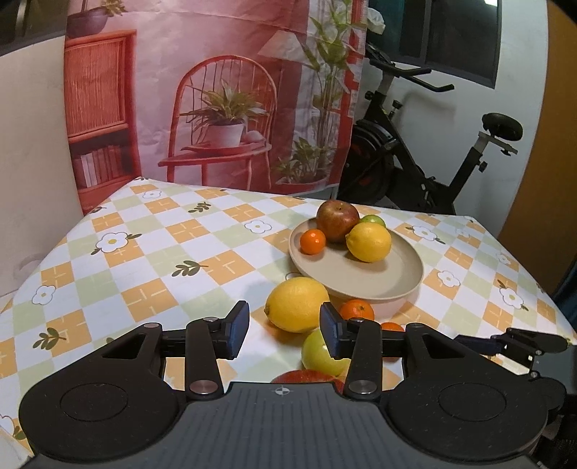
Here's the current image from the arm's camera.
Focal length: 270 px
the spot at pixel (86, 165) depth (from camera): 60.6 cm.
depth margin the spot at pixel (502, 168) over the spot at pixel (96, 187): 37.7 cm.
more distant of the spot at pixel (341, 28) / the spot at pixel (262, 378): The spot at pixel (341, 28).
nearer the camera, the spot at pixel (141, 401) or the spot at pixel (262, 78): The spot at pixel (141, 401).
spatial distance the spot at pixel (341, 28) to the spot at pixel (86, 165): 115.6 cm.
Distance (the spot at pixel (262, 378), the spot at pixel (96, 187)): 75.2 cm.
point-to-point distance the spot at pixel (262, 78)–the spot at pixel (502, 168): 126.9 cm.
